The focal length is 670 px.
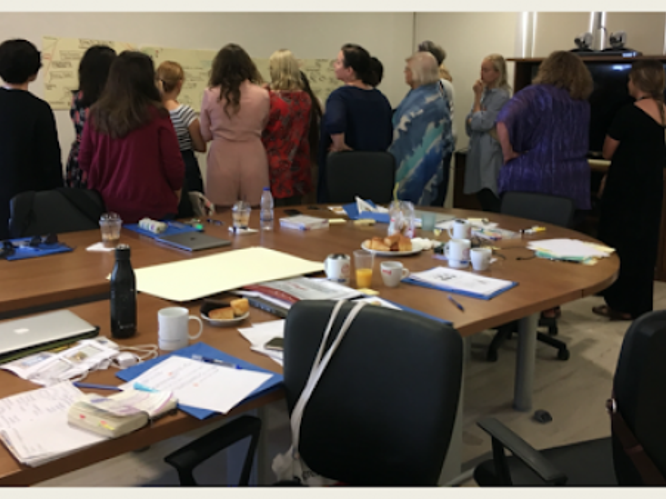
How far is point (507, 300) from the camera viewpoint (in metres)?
2.16

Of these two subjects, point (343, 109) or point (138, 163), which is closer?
point (138, 163)

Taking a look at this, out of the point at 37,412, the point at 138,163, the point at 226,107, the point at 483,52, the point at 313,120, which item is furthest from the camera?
the point at 483,52

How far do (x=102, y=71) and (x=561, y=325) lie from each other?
3108 millimetres

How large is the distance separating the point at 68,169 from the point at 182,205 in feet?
3.07

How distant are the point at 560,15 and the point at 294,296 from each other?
192 inches

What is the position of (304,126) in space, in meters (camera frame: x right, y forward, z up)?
(-0.20, 4.69, 0.86)

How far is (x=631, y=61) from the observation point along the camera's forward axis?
4.97 meters

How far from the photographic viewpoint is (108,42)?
5166mm

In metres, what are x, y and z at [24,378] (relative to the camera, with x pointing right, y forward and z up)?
(-0.71, 1.55, -0.30)

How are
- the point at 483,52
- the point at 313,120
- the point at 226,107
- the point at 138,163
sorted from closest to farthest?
1. the point at 138,163
2. the point at 226,107
3. the point at 313,120
4. the point at 483,52

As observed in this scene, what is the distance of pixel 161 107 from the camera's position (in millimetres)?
3224

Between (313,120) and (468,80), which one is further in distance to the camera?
(468,80)

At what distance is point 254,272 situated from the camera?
2.36m

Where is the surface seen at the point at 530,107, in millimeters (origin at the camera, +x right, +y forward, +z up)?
(1150, 3908, 828)

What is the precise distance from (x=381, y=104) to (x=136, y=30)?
2.15 metres

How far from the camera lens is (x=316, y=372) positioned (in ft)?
4.90

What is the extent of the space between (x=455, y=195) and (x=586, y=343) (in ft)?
9.60

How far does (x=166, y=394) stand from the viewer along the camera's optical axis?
1.45 m

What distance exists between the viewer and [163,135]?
10.5 feet

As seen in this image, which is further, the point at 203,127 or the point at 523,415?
the point at 203,127

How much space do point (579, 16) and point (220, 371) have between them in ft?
17.4

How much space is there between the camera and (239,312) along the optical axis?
195 cm
